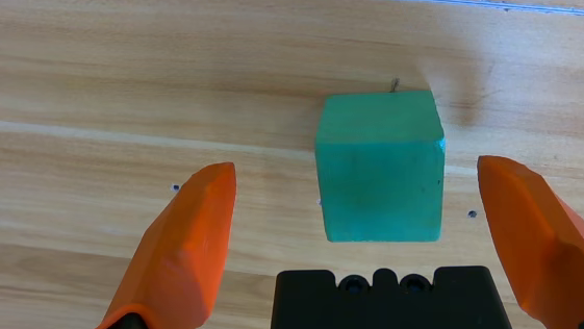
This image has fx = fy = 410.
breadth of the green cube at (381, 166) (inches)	1.6
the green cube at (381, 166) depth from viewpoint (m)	0.128
